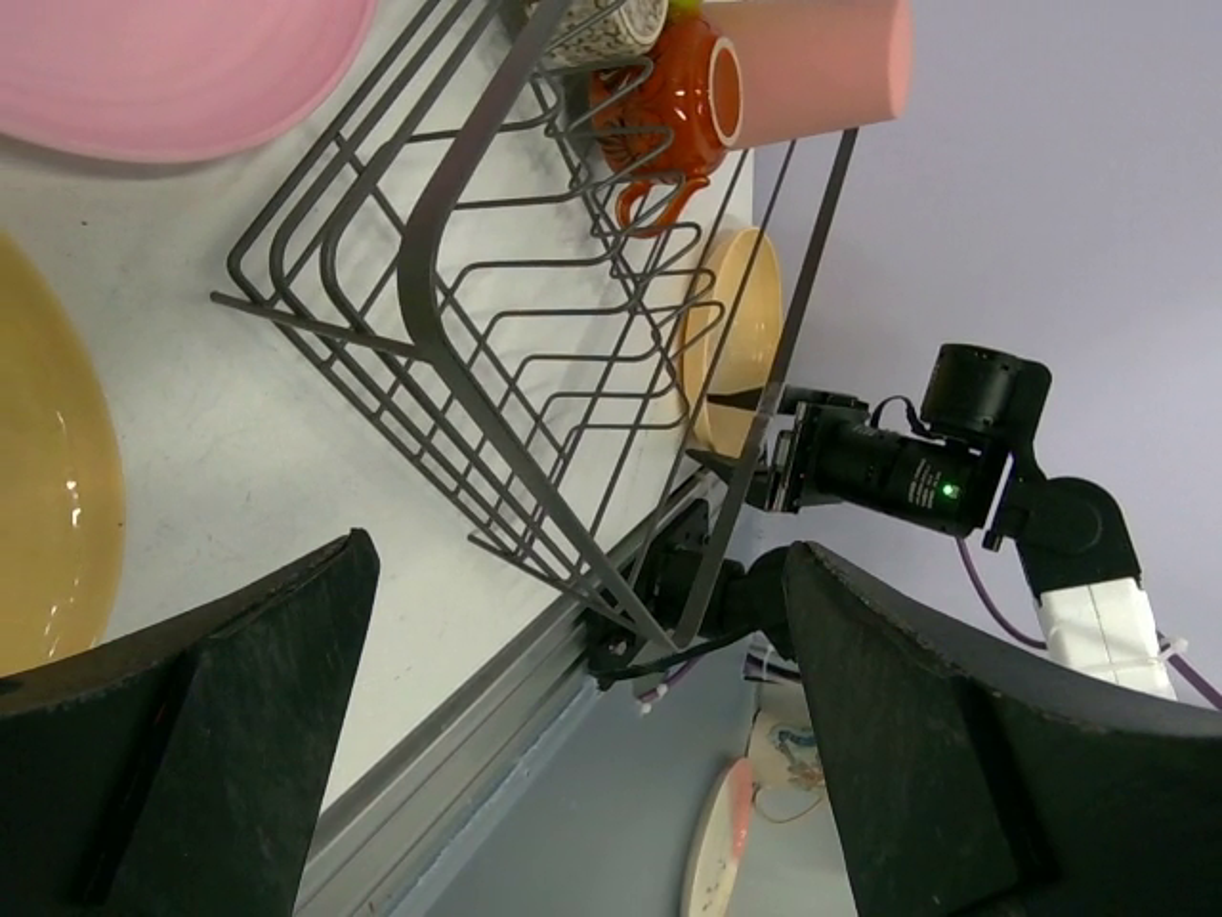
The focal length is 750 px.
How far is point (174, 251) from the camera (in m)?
0.227
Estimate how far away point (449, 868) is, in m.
0.397
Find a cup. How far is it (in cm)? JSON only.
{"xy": [669, 123], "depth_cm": 35.8}
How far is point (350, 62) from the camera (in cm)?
24.3
